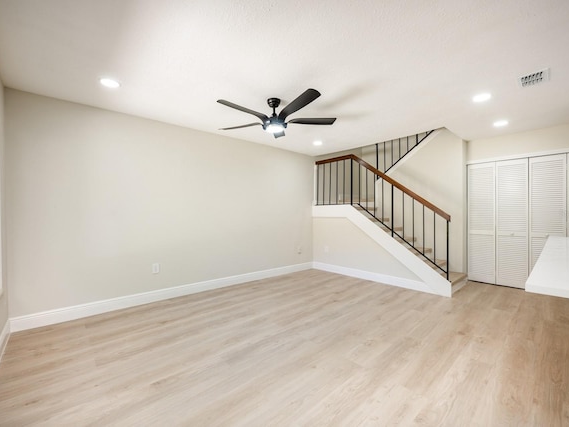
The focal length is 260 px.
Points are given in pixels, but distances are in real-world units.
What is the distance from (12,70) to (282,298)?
360 cm

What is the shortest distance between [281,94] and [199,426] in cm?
273

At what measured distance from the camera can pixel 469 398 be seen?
5.48ft

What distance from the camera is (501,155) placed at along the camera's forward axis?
4.18 metres

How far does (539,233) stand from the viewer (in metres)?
3.85

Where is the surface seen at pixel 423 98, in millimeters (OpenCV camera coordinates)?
(1483, -1233, 2795)

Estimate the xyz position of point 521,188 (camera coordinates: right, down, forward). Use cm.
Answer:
(358, -38, 400)

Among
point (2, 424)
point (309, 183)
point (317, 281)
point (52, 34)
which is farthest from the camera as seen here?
point (309, 183)

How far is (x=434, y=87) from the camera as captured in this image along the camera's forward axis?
8.35ft

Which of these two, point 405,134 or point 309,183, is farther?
point 309,183

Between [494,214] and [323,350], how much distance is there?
3.81 meters

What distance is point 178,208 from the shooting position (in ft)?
11.7

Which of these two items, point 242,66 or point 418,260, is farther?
point 418,260

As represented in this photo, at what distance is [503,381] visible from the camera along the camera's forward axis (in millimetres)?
1845

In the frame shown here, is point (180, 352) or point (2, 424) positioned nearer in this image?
point (2, 424)

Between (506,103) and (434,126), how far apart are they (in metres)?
0.86

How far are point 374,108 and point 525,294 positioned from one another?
3446mm

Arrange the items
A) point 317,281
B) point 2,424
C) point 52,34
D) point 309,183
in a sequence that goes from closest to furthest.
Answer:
point 2,424 < point 52,34 < point 317,281 < point 309,183

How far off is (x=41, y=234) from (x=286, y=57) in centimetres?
298

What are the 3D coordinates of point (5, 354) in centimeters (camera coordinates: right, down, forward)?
(-232, 117, 207)

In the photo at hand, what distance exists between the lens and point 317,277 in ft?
15.3

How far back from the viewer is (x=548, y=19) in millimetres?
1663

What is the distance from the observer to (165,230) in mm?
3444
